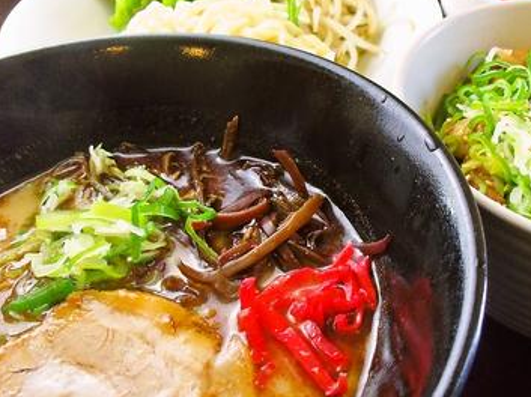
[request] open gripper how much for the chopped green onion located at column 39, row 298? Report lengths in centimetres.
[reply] 0.9 cm
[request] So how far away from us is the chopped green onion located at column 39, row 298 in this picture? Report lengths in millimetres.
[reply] It's 372 mm away.
